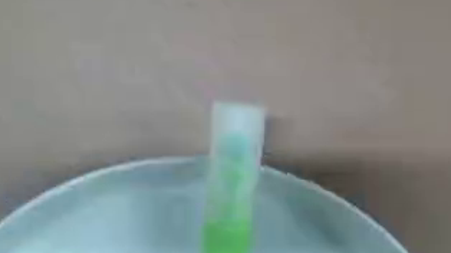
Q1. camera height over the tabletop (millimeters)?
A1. It's 194 mm up.

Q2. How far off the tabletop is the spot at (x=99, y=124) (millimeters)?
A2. It's 0 mm up.

